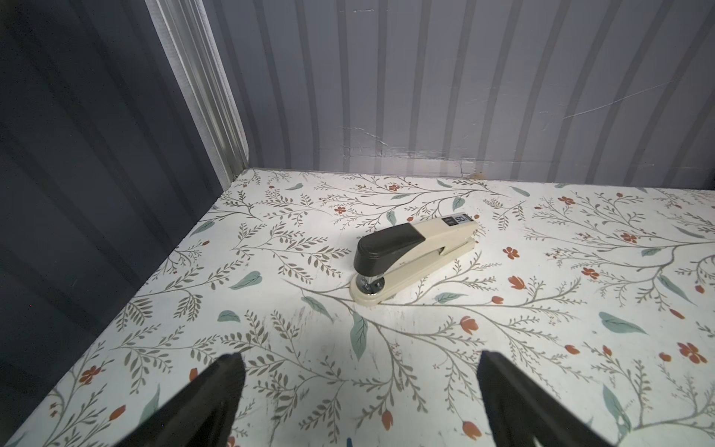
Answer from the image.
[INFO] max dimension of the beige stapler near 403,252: 14.4cm
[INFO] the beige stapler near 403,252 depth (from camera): 22.3cm
